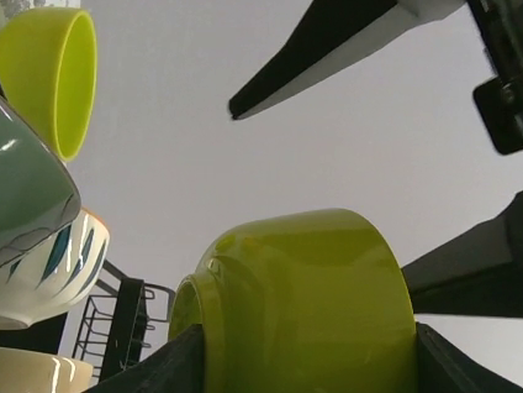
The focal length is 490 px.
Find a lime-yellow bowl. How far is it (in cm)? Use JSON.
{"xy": [45, 53], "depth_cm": 31.6}
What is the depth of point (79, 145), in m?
0.40
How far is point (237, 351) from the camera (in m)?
0.13
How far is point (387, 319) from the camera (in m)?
0.13
